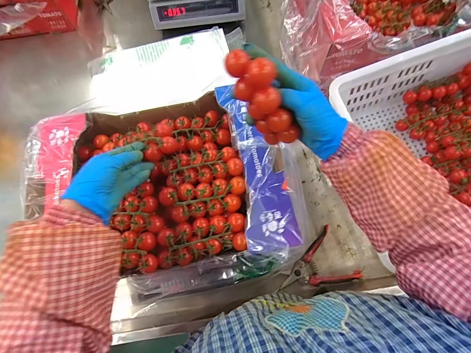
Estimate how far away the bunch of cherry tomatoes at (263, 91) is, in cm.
29.2
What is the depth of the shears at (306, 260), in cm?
53.6
